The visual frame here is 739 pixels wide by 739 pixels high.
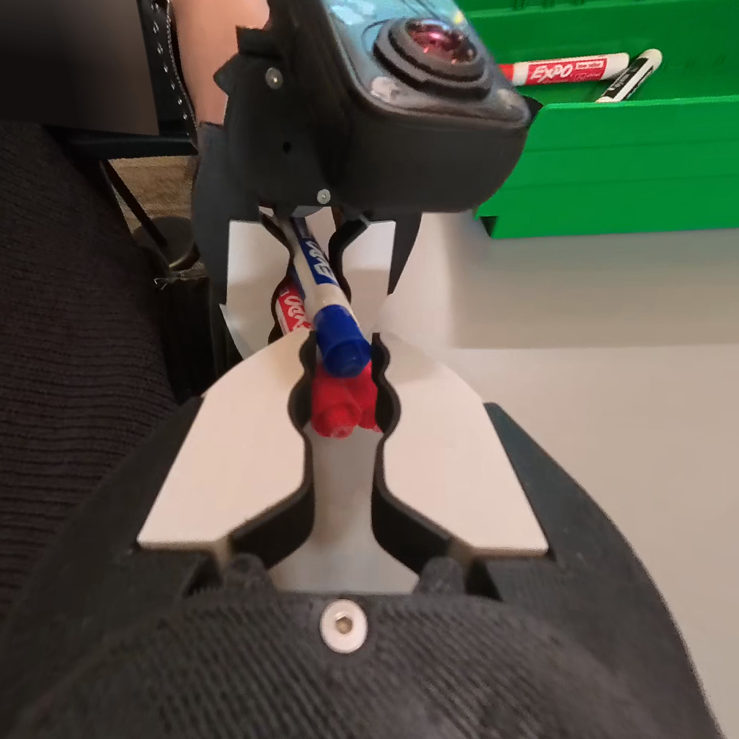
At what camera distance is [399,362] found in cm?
11.2

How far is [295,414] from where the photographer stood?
0.10 metres

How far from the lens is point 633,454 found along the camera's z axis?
0.22 metres

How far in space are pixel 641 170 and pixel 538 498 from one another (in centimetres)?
23.5

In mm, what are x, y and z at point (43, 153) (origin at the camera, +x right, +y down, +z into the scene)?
(-200, -132, 222)

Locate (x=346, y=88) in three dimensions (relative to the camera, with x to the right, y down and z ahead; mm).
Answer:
(-4, -52, 70)

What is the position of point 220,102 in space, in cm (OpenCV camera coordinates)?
(-6.1, -10.9, 15.1)

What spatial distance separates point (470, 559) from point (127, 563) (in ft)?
0.18

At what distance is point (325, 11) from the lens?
7.8 cm

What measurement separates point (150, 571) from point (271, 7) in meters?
0.14

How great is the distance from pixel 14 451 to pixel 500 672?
21.6 cm

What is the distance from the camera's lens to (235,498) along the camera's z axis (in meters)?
0.07

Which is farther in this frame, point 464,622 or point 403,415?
point 403,415

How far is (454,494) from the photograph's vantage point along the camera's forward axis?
0.245 ft

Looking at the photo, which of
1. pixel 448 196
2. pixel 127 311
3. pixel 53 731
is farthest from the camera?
pixel 127 311

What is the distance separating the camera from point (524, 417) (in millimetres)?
230

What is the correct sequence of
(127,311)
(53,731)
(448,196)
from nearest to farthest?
1. (53,731)
2. (448,196)
3. (127,311)

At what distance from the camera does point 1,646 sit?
0.164ft

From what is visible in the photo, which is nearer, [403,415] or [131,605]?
[131,605]

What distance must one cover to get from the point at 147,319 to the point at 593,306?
0.939ft

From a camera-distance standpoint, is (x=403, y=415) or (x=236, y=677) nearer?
(x=236, y=677)

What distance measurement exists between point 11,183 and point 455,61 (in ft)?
0.83

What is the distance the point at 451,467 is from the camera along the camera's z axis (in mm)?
80
